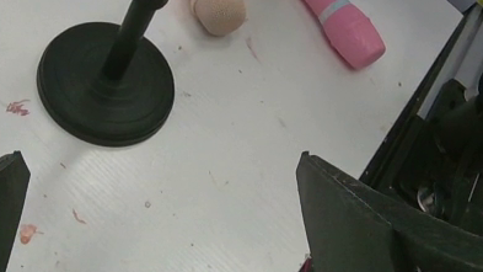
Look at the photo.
To line the gripper up with the pink microphone seen at [352, 33], it needs to move 0.180 m right.
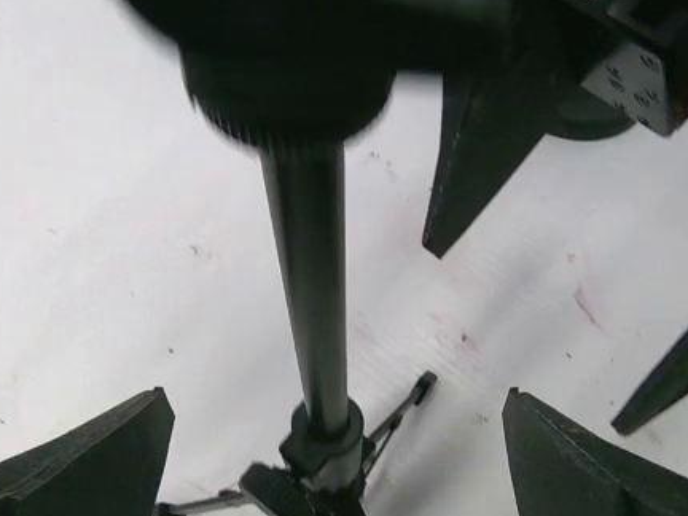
To line the gripper up with the small black tripod stand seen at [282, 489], it needs to move 0.014 m left.
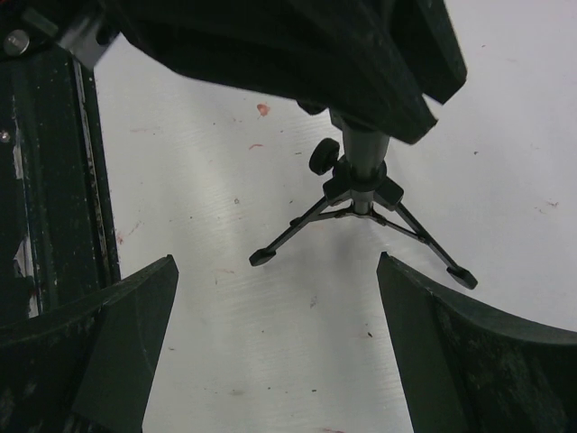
To line the gripper up with the small black tripod stand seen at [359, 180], it needs to move 0.042 m right.
